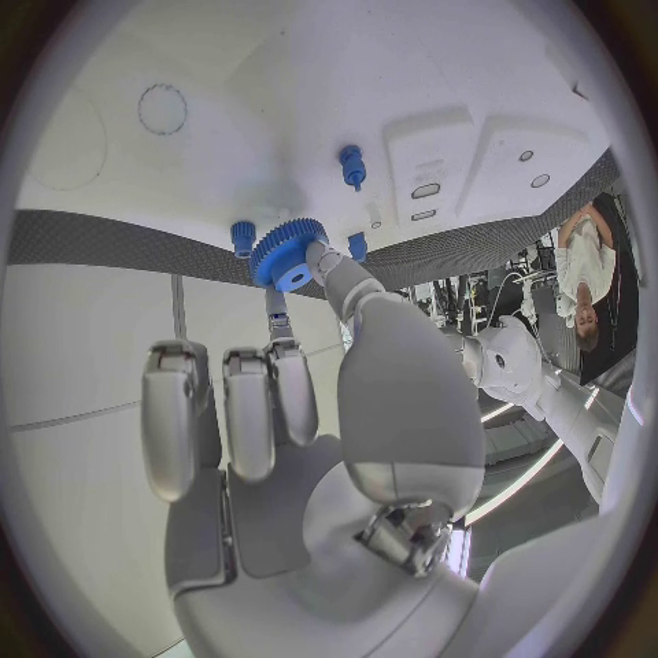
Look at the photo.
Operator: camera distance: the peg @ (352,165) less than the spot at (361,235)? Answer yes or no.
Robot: Yes.
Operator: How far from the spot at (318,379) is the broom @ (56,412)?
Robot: I don't see a broom.
